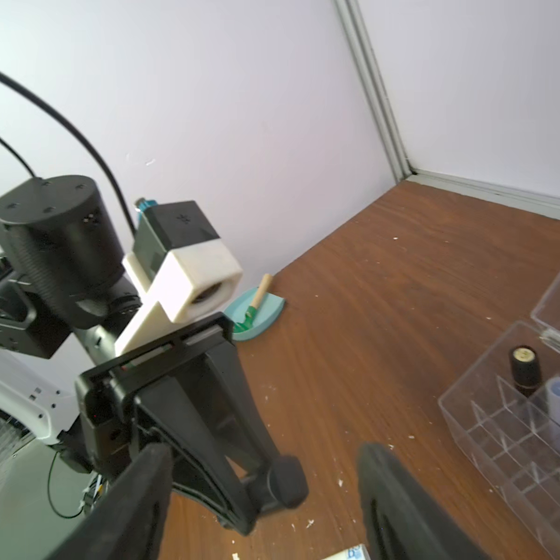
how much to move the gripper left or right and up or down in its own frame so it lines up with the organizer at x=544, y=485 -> 9.7 in right, 6.8 in down.
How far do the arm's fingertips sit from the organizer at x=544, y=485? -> 12.5 in.
